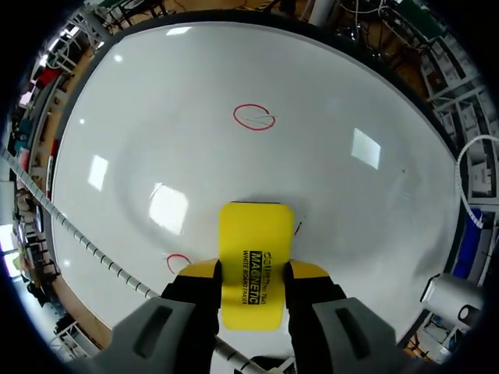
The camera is 14 centimetres above the tabletop.
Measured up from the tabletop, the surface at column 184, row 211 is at 0 centimetres.
